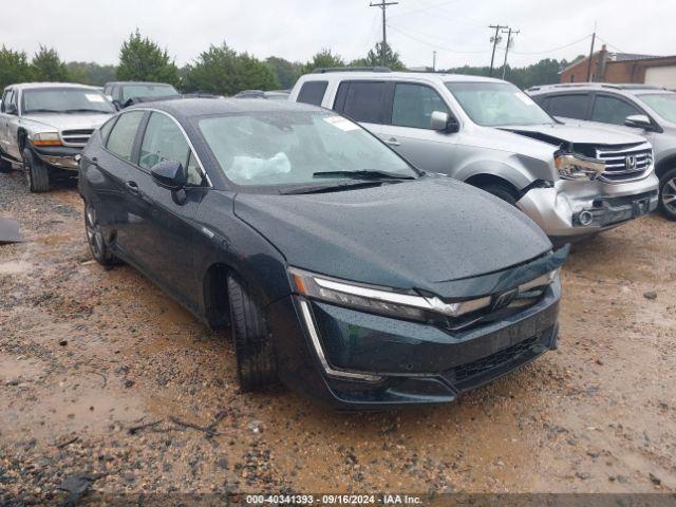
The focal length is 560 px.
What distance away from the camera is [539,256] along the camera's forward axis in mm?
2975

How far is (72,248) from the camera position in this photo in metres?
6.07

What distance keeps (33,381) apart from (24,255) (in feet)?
9.79

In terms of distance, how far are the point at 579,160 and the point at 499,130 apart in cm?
90

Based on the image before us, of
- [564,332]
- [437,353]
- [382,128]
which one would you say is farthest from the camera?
[382,128]

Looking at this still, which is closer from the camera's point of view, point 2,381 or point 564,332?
point 2,381

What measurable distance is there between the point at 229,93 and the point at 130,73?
18.7 feet

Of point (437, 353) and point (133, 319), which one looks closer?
point (437, 353)

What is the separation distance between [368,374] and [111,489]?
1233mm

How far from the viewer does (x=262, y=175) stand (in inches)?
134

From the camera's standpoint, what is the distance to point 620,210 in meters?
5.32

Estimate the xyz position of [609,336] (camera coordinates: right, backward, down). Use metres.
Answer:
(1.91, -3.95, 0.58)

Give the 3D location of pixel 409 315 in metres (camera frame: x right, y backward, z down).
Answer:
(0.32, -2.52, 0.28)

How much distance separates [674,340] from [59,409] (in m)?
3.91

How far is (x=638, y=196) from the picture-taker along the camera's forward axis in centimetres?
564

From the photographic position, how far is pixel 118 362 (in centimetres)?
355

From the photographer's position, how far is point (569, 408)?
3061 millimetres

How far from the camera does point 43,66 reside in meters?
30.3

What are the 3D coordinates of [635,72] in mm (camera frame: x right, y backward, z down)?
(20384, -38531, -12419)

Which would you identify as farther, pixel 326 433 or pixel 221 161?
pixel 221 161

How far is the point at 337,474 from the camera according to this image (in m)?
2.57

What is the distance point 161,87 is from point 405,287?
1643 cm

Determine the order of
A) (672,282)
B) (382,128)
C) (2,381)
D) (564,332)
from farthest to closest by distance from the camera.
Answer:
(382,128)
(672,282)
(564,332)
(2,381)
